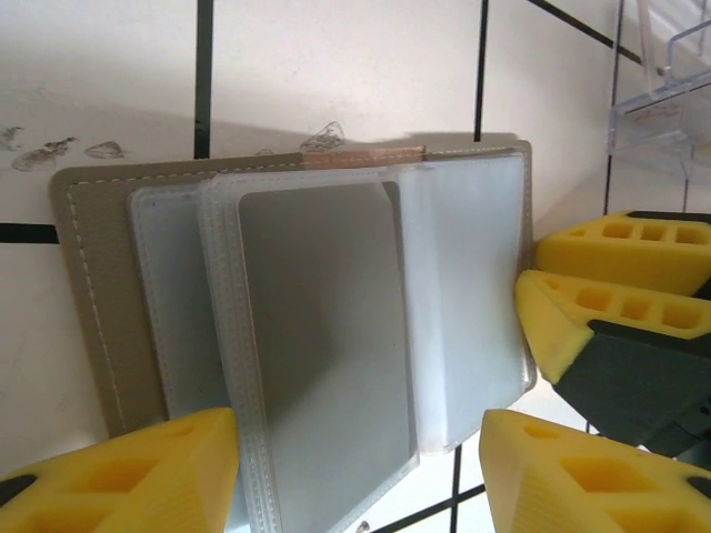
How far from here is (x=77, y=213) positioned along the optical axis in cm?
9.0

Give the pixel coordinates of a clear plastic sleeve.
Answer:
[322, 333]

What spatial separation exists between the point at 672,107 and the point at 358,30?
172mm

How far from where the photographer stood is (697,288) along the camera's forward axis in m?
0.157

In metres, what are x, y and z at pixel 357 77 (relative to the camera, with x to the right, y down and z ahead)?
(0.001, -0.057, 0.130)

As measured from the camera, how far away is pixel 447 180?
0.138m

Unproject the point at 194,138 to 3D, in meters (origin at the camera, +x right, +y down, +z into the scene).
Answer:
(-0.038, -0.032, 0.105)

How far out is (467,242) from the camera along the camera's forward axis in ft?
0.480

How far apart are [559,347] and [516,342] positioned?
0.082 ft

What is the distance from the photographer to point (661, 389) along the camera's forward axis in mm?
132

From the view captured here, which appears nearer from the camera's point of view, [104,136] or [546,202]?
[104,136]

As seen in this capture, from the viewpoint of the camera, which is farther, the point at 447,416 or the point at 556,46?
the point at 556,46

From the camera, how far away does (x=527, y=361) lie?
0.177 meters

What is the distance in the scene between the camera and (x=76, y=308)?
94 millimetres

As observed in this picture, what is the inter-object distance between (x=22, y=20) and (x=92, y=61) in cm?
1.3

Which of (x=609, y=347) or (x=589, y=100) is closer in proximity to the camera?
(x=609, y=347)

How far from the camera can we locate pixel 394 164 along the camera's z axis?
5.14 inches

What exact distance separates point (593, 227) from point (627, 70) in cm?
10.2
